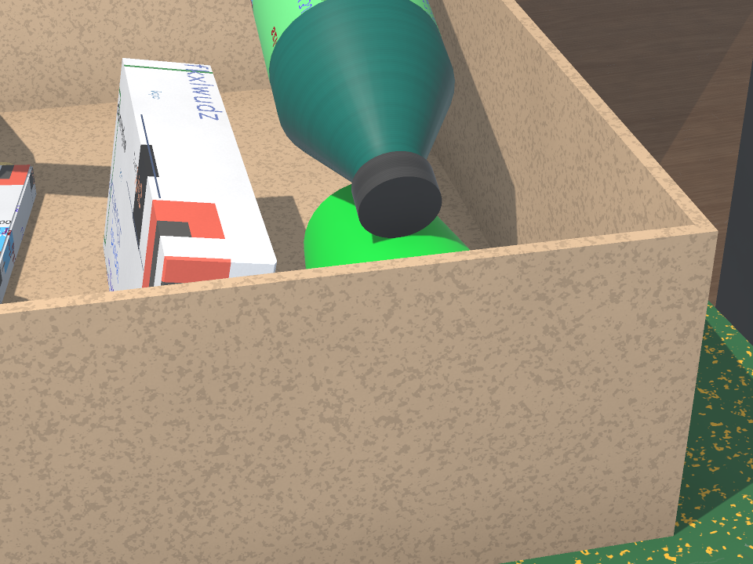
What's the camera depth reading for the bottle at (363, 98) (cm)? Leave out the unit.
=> 51.2
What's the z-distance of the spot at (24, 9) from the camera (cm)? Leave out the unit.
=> 75.2
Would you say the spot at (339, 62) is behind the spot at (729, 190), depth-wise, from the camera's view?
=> no
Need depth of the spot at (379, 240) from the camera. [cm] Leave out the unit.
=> 51.7
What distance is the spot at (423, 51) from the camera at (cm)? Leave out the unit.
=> 52.6
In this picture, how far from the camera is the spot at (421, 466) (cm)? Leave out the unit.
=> 45.3
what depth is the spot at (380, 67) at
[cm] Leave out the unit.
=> 51.5
